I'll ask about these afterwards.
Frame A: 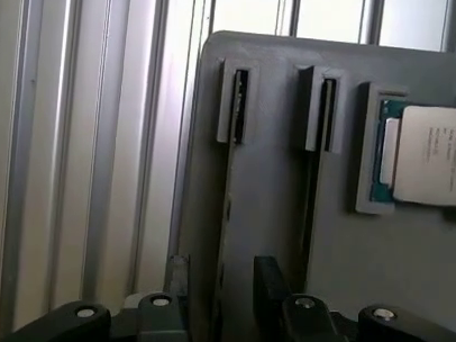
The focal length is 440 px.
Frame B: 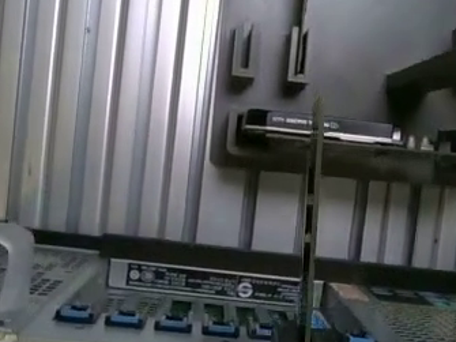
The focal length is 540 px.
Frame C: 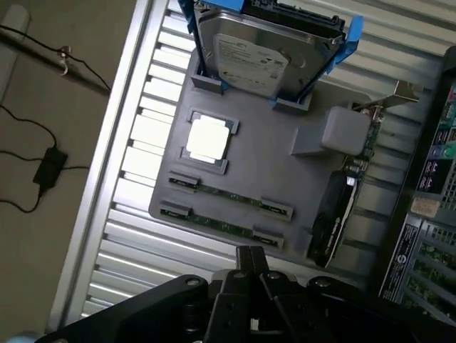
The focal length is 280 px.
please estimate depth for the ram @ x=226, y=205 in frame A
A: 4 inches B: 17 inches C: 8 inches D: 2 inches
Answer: C
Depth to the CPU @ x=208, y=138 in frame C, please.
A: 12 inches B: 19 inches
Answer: A
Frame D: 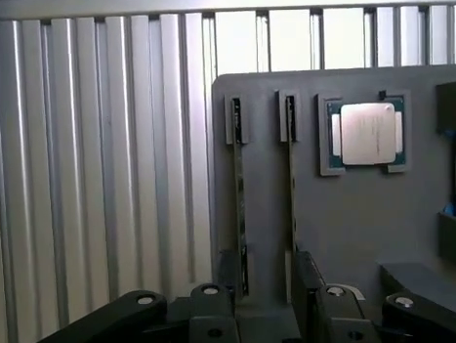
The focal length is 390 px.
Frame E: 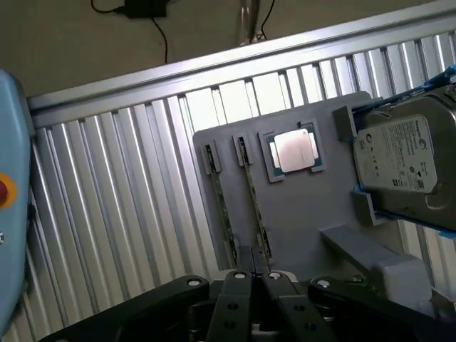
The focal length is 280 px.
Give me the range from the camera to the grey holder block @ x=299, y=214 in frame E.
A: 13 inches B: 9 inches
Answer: A
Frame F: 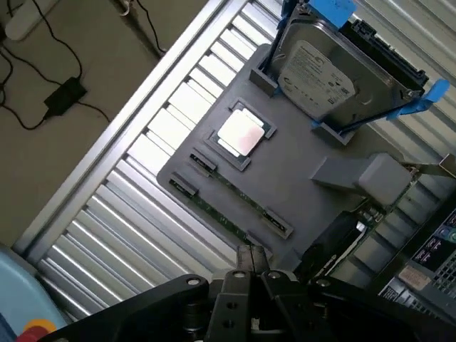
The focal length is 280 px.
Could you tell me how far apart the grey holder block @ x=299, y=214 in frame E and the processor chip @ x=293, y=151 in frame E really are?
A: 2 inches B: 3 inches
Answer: B
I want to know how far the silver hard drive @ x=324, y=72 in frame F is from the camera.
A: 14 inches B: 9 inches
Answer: B
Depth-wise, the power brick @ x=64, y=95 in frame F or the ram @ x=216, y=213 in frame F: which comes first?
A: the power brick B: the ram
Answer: B
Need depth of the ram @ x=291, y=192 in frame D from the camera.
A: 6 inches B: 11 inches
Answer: B
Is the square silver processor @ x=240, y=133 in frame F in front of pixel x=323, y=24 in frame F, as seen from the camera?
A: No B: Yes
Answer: A
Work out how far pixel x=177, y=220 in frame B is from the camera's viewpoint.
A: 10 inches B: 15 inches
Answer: B
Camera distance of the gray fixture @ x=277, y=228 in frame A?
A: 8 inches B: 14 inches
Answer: A
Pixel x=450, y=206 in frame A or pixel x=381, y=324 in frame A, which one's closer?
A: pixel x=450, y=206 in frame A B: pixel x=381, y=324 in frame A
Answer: B
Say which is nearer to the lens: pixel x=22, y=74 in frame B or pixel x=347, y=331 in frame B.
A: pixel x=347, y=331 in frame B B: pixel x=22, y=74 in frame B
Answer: A
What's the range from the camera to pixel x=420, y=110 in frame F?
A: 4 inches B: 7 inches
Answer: B
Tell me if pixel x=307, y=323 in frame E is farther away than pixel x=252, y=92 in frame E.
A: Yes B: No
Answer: B
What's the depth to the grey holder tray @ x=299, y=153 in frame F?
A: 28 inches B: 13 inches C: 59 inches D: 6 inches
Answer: B
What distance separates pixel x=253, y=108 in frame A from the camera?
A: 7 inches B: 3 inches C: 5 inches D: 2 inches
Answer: A
